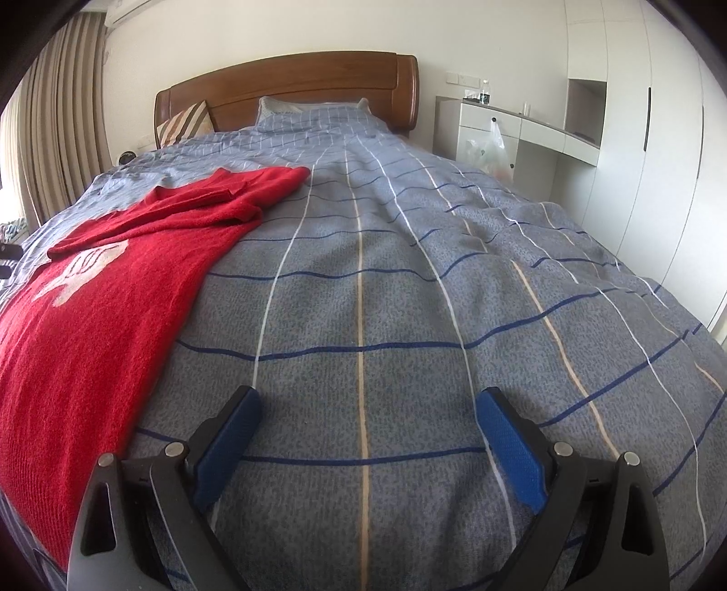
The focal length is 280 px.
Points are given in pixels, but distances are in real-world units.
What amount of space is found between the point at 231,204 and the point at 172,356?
169 mm

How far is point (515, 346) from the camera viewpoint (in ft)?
0.36

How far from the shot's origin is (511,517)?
0.06 metres

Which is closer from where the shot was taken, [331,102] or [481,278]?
[481,278]

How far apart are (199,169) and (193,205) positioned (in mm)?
411

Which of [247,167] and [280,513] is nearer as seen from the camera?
[280,513]

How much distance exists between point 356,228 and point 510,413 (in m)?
0.17

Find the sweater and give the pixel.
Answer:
(104,300)

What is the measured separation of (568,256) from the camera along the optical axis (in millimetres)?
160

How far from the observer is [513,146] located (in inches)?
49.26

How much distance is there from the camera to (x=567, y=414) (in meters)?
0.08

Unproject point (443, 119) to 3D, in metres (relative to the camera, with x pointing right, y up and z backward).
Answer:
(0.479, 1.205, -1.406)

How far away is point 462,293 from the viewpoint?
0.455 ft

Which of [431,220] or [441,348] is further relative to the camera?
[431,220]

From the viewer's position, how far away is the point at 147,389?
0.283 feet

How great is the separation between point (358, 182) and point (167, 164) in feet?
3.25

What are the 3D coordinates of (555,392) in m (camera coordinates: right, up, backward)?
(0.073, -0.031, -0.087)

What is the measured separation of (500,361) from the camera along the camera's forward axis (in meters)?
0.11

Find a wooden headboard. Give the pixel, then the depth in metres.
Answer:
[291,86], 1.215 metres
